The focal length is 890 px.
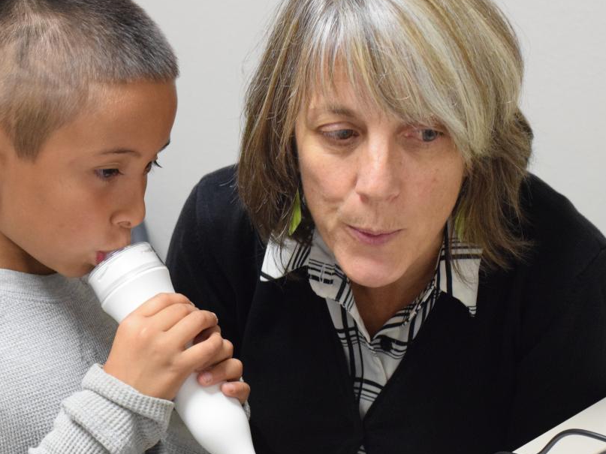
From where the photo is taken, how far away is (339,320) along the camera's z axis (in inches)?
44.1

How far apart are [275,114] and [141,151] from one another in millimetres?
234

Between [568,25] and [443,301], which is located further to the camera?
[568,25]

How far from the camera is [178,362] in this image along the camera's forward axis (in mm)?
776

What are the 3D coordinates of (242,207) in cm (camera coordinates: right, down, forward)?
(-8, -3, 116)

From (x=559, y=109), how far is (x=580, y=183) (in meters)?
0.14

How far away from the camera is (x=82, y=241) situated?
82 centimetres

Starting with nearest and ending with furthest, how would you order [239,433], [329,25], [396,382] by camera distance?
1. [239,433]
2. [329,25]
3. [396,382]

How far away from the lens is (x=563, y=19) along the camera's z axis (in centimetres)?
151

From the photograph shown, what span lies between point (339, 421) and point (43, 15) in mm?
596

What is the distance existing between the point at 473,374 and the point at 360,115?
392mm

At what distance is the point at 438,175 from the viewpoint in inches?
36.5

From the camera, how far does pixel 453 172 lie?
0.94 m

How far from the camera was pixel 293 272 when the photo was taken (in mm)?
1117

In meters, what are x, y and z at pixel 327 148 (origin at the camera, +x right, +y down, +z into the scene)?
(0.02, -0.08, 0.93)

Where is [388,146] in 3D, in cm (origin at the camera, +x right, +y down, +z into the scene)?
(8, -8, 89)

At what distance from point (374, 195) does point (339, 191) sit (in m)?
0.05

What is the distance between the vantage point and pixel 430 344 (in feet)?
3.56

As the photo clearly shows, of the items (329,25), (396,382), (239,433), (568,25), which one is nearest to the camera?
(239,433)

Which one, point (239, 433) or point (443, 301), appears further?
point (443, 301)

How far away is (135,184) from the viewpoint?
827 mm

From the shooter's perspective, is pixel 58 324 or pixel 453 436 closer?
pixel 58 324

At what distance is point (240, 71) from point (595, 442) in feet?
3.51
